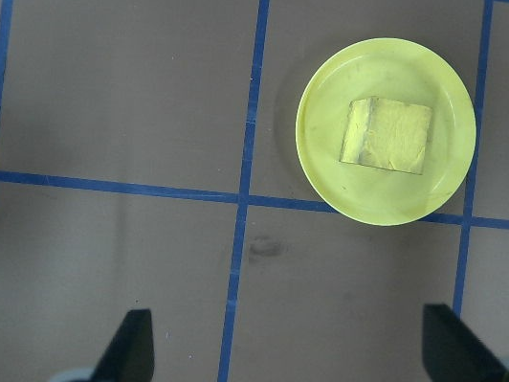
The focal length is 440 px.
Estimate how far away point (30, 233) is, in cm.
42.0
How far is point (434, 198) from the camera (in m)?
0.447
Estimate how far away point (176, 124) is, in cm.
43.2
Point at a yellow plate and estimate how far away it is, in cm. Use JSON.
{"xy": [398, 70], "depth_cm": 45.1}
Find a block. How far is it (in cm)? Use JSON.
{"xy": [386, 133], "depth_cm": 39.1}
